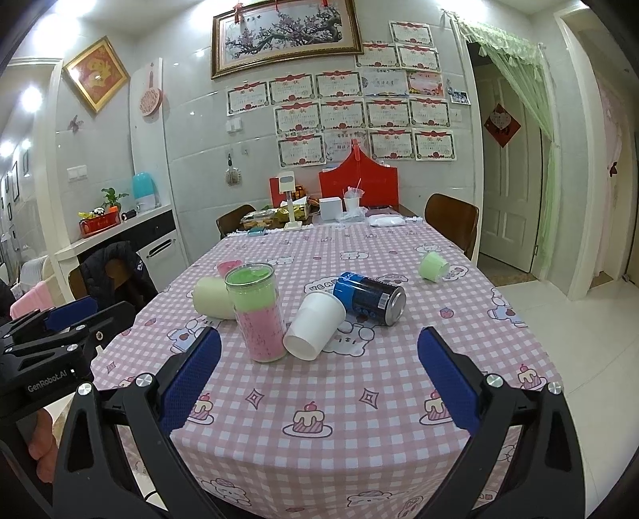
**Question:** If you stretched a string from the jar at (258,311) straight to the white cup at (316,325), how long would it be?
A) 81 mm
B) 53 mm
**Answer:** A

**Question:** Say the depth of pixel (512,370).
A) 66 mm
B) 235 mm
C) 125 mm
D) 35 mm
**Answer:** B

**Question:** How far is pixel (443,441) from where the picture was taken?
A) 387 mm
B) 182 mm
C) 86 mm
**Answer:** B

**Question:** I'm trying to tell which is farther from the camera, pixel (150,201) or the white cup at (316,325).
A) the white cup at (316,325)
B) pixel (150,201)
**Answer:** B

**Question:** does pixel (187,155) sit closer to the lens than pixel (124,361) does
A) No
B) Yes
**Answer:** A

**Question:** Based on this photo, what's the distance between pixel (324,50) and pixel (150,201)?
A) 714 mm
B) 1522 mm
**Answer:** B

